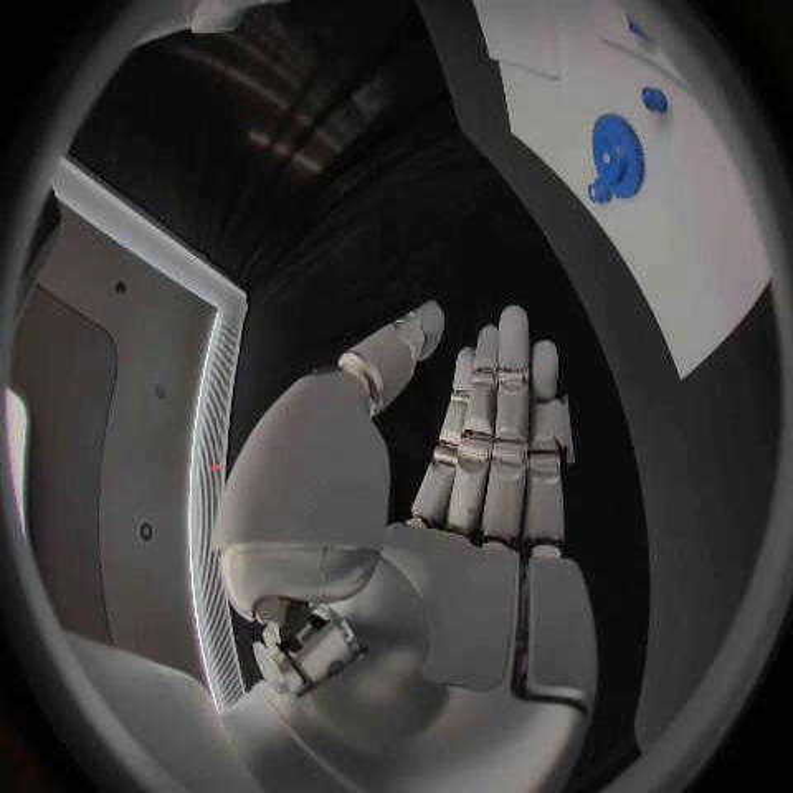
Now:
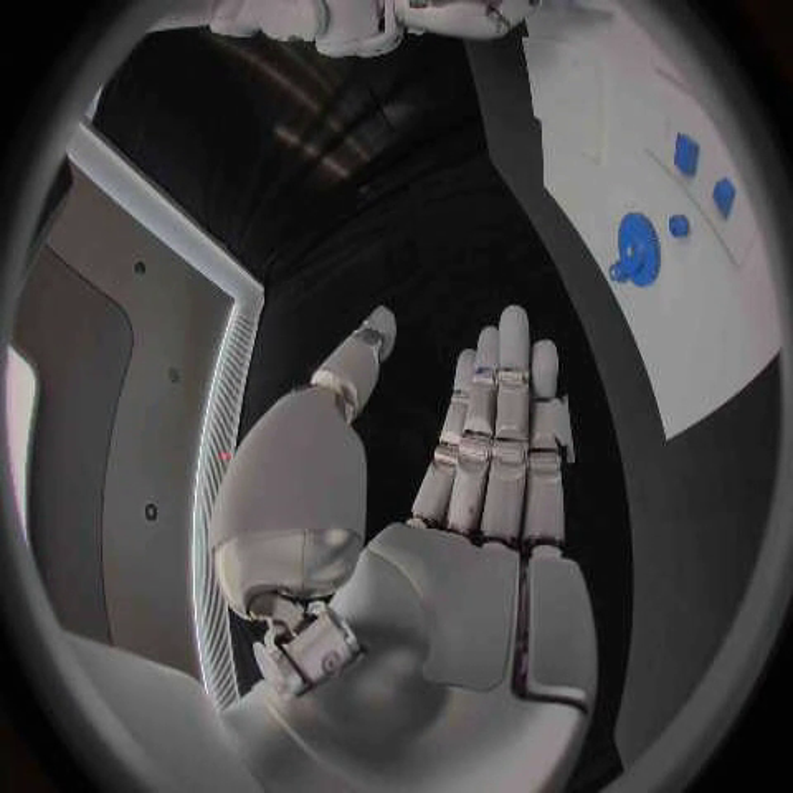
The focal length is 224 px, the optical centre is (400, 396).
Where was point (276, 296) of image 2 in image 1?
[259, 301]
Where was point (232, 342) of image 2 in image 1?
[217, 352]
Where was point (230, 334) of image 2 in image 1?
[214, 345]
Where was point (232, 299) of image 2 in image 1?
[214, 309]
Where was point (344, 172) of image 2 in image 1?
[317, 167]
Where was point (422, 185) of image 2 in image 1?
[396, 170]
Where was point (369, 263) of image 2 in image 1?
[346, 254]
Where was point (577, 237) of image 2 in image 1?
[551, 174]
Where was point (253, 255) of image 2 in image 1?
[233, 262]
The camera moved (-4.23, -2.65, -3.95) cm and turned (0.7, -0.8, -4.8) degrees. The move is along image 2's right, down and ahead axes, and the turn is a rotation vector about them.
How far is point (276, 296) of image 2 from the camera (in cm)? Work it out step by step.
Same point in image 1: (259, 301)
Lens distortion: too large to triangulate
Depth by eye ≈ 137.5 cm
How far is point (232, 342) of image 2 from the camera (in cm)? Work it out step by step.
Same point in image 1: (217, 352)
Lens distortion: too large to triangulate
Depth by eye ≈ 124.2 cm
